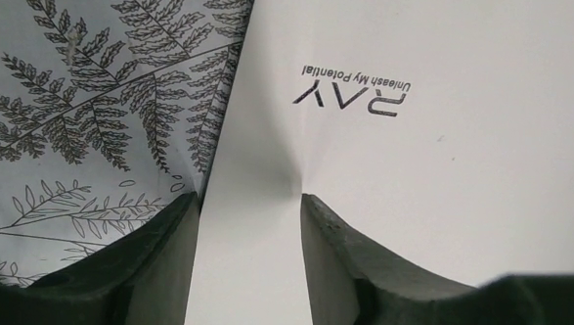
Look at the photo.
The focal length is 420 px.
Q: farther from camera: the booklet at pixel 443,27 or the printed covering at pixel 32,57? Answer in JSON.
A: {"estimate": "booklet"}
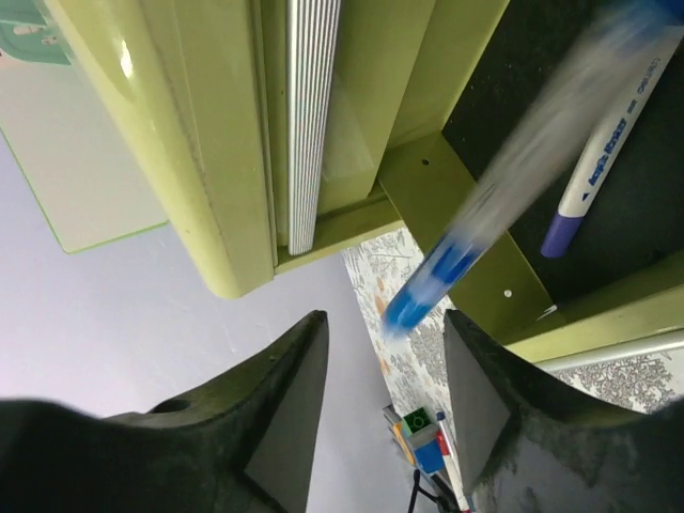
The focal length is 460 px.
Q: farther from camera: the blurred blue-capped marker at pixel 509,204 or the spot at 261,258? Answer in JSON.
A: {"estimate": "spot at 261,258"}
